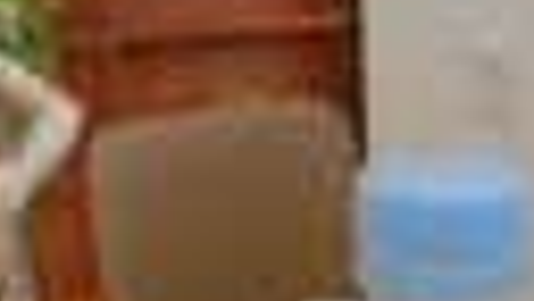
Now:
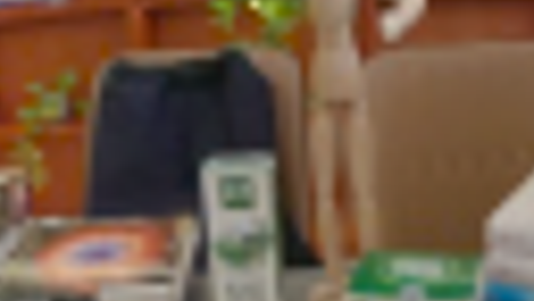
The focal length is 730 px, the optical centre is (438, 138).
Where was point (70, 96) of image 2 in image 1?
out of view
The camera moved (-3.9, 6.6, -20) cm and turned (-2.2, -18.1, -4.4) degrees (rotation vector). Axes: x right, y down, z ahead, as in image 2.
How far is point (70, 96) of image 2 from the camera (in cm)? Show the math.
Match in image 1: out of view, so can't triangulate
Estimated depth ≈ 251.7 cm
